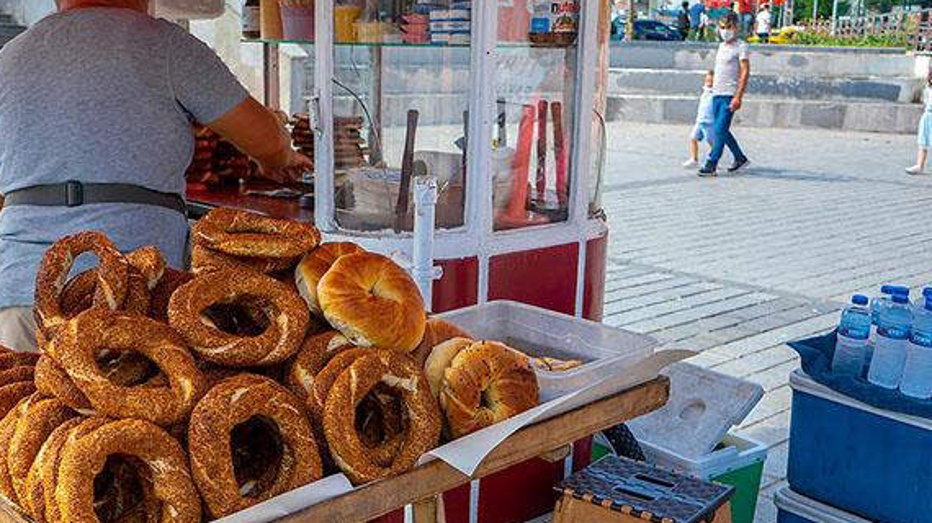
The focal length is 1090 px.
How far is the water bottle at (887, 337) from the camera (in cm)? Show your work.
Edge pixels: (896, 285), (885, 388)
Physical size ≈ 30.0 cm
Size in pixels = √((896 − 885)² + (388 − 285)²) = 104 px
Distance from the camera = focal length × physical size / size in pixels = 1090 × 30.0 / 104 = 314.4 cm
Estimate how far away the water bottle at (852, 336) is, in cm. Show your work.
Edge pixels: (858, 294), (848, 375)
Physical size ≈ 24.7 cm
Size in pixels = √((858 − 848)² + (375 − 294)²) = 82 px
Distance from the camera = focal length × physical size / size in pixels = 1090 × 24.7 / 82 = 328.3 cm
